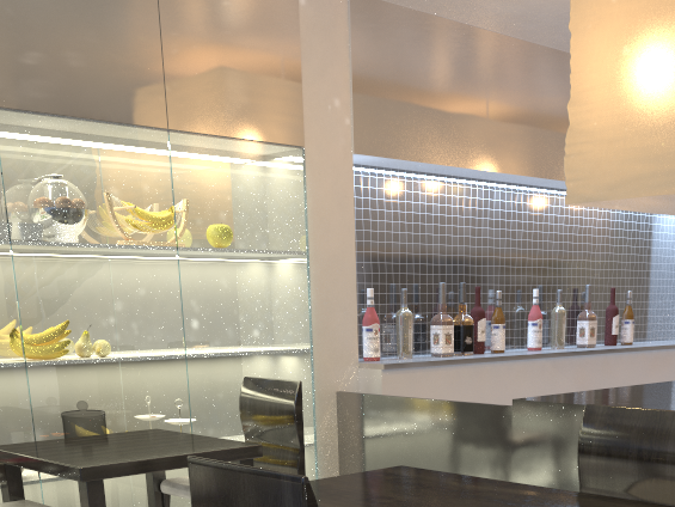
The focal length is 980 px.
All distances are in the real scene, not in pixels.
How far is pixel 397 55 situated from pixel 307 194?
0.43 metres

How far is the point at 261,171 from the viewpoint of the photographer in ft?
7.67

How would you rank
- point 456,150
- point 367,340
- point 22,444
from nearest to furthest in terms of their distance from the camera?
point 22,444
point 367,340
point 456,150

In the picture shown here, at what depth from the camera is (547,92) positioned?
3.01 metres

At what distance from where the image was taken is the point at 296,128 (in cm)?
241

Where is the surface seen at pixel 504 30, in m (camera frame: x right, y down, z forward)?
(0.44, -0.54, 2.85)

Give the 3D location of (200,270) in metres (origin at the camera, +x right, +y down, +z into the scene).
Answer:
(-0.29, 0.04, 2.21)

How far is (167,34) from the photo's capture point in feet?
7.26

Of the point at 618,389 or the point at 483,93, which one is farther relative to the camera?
the point at 483,93

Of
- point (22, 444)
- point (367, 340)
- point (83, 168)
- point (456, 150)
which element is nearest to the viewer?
point (22, 444)

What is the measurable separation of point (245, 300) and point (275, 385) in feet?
0.85

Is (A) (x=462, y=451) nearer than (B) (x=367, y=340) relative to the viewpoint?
Yes

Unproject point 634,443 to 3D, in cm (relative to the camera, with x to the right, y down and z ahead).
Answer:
(43, 26, 140)

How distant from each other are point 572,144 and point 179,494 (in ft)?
3.39

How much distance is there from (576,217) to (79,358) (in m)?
1.84

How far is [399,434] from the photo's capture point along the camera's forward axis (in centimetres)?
228

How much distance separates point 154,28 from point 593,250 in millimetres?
1710

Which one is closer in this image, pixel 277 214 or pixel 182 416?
pixel 182 416

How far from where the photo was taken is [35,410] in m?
1.95

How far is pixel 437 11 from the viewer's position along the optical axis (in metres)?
2.69

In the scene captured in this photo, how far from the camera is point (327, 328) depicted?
8.03 feet

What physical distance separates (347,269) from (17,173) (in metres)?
0.80

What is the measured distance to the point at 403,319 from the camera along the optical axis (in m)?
2.66
